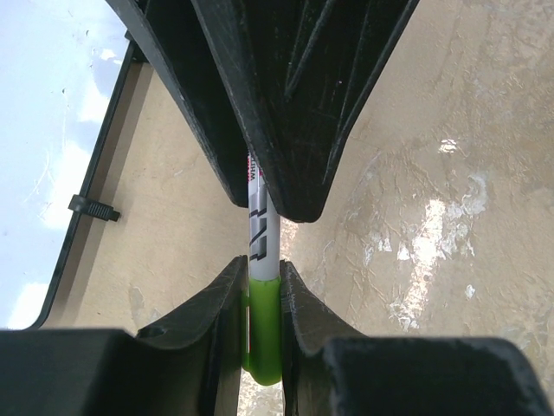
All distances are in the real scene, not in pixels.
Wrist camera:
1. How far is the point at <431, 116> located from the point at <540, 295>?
A straight line from the point at <431, 116> to the point at <540, 295> would be 6.2 in long.
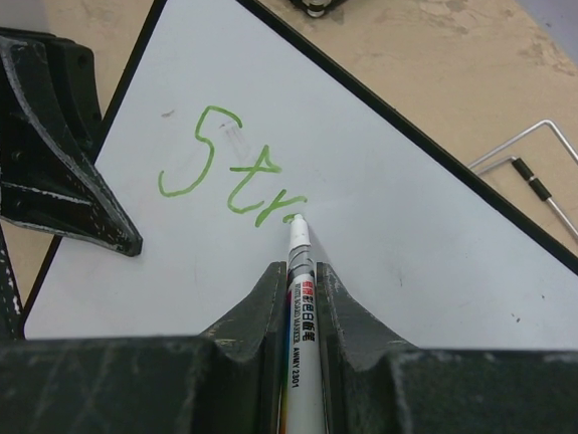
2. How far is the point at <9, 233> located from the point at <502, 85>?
A straight line from the point at <9, 233> to the point at <502, 85> would be 22.9 in long.
